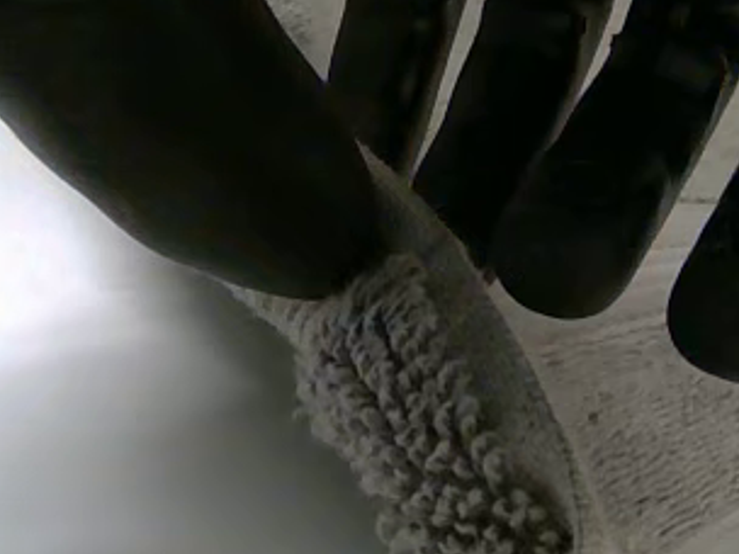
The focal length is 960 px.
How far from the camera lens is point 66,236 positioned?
0.182 m

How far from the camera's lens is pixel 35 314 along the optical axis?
0.168 meters

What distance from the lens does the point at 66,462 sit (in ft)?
0.503

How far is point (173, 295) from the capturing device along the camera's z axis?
0.181 meters

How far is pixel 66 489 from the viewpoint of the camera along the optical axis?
15.0cm

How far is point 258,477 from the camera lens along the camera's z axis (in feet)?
0.535

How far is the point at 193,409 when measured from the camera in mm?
167
